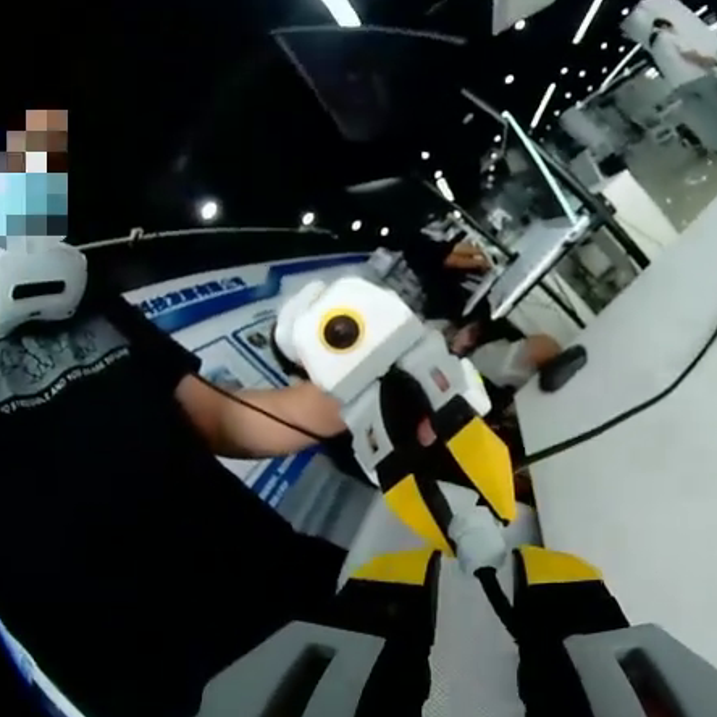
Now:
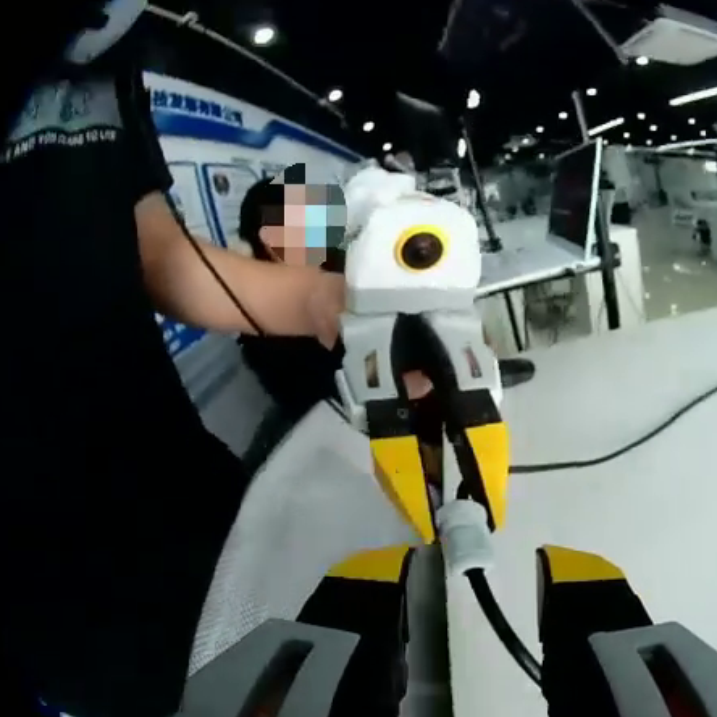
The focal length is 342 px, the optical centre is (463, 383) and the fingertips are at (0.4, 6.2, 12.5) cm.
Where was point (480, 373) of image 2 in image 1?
[448, 385]
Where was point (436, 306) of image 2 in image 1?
[394, 355]
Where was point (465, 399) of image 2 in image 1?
[441, 416]
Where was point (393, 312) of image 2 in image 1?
[373, 381]
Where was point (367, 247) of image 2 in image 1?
[304, 353]
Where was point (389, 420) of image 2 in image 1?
[390, 472]
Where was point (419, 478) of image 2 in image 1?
[422, 506]
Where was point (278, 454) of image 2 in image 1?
[363, 532]
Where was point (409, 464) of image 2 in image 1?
[411, 498]
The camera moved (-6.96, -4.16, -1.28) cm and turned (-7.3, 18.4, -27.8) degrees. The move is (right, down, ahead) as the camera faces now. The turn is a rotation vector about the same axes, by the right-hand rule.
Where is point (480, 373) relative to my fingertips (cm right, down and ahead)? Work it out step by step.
In image 1: (448, 385)
Lens distortion: small
Corrected for the turn = (448, 385) rotated by (7.3, -18.4, 27.8) degrees = (348, 306)
Disparity in x = 348 − 480 = -132 px
Pixels from centre = 348 − 463 = -115 px
Depth = (focal length × move right − pixels from centre × move ahead) ÷ disparity = (342 × (-6.96) − (-115) × (-1.28)) ÷ (-132) = (-2380.32 − 147.2) ÷ (-132) = -2527.52 ÷ (-132) = 19.1 cm
Right of the camera = (x − centre x) × depth ÷ focal length = (480 − 463) × 19.1 ÷ 342 = 0.9 cm
Down from the camera = (y − centre y) × depth ÷ focal length = (373 − 383) × 19.1 ÷ 342 = -0.6 cm
From the fingertips = (right, down, depth) − fingertips = (0.9, -0.6, 19.1) − (0.4, 6.2, 12.5) = (0.5, -6.8, 6.6) cm
Is that point where the fingertips would close? no
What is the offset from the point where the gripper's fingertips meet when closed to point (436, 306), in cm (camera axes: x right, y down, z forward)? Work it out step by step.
In image 1: (394, 355)
Lens distortion: small
Corrected for the turn = (394, 355) rotated by (7.3, -18.4, 27.8) degrees = (305, 243)
Disparity in x = 305 − 436 = -131 px
Pixels from centre = 305 − 463 = -158 px
Depth = (focal length × move right − pixels from centre × move ahead) ÷ disparity = (342 × (-6.96) − (-158) × (-1.28)) ÷ (-131) = (-2380.32 − 202.24) ÷ (-131) = -2582.56 ÷ (-131) = 19.7 cm
Right of the camera ≈ -1.6 cm
Down from the camera ≈ -4.6 cm
From the fingertips = (right, down, depth) − fingertips = (-1.6, -4.6, 19.7) − (0.4, 6.2, 12.5) = (-2.0, -10.8, 7.2) cm
Is that point where the fingertips would close? no
